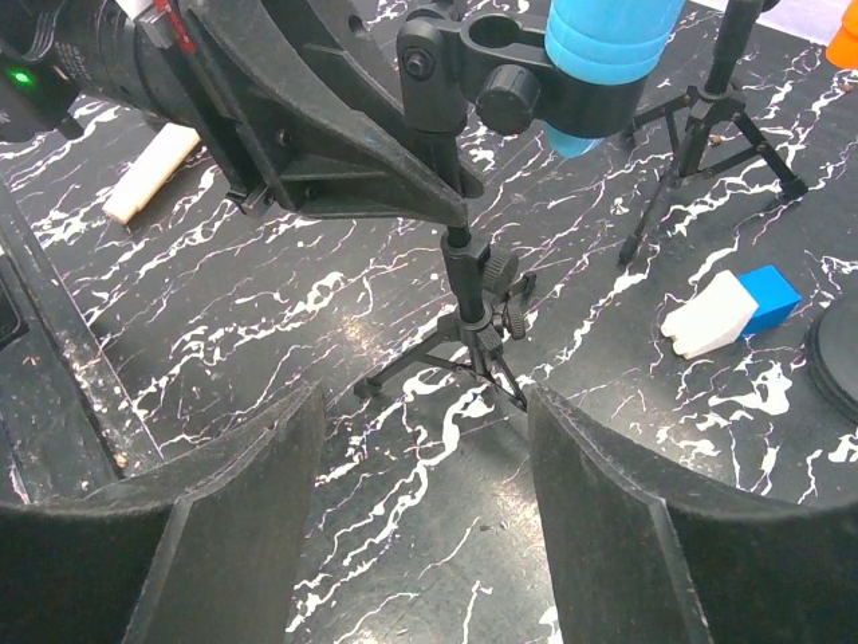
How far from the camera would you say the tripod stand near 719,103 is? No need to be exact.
36 centimeters

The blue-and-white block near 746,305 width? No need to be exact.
5 centimeters

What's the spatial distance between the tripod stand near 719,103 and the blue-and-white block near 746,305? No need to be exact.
14 centimeters

